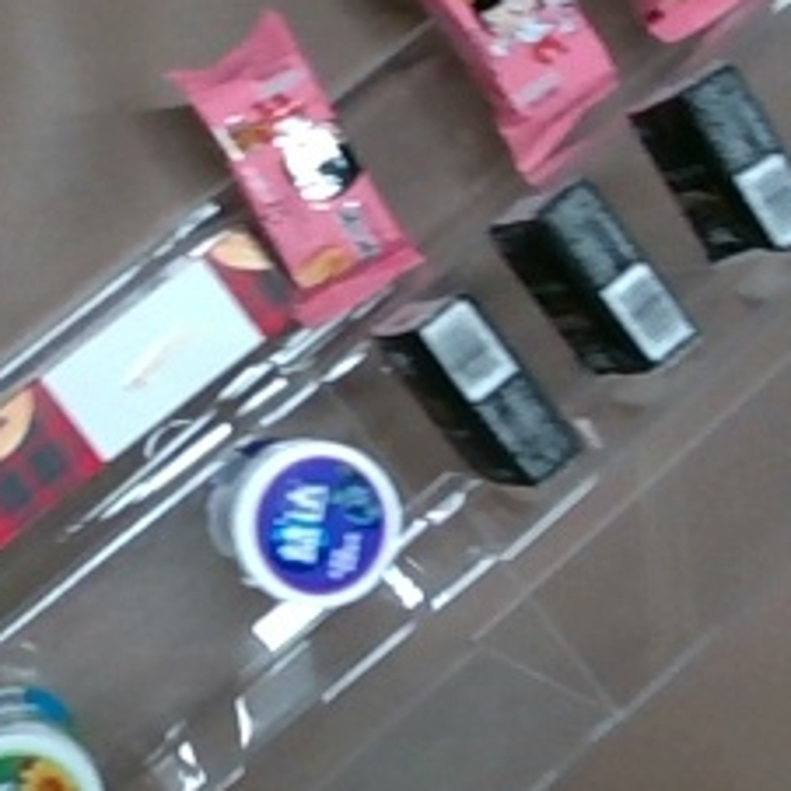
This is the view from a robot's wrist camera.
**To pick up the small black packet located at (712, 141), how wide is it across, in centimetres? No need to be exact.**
4

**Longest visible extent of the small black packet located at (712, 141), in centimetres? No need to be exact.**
7

